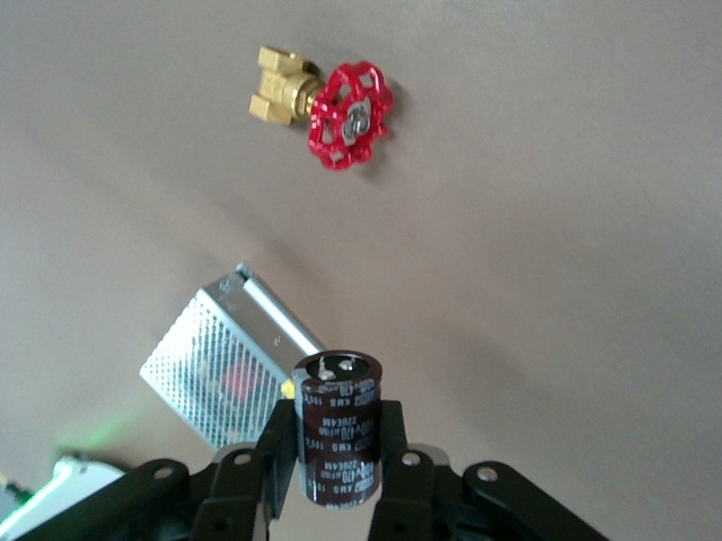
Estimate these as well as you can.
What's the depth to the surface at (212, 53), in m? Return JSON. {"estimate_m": 0.253}
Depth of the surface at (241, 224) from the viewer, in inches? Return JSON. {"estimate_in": 11.4}
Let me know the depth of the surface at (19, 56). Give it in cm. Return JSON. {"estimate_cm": 30.7}
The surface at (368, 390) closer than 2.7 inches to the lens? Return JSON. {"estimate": false}
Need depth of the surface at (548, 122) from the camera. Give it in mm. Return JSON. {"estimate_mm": 204}
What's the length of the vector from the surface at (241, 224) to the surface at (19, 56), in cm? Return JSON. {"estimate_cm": 20.3}
